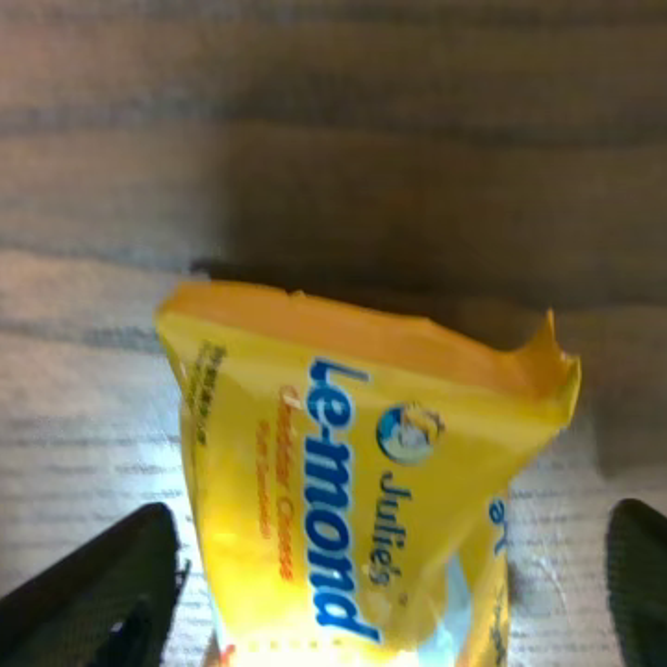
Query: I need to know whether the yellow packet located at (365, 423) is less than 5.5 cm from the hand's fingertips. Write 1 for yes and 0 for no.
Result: 1
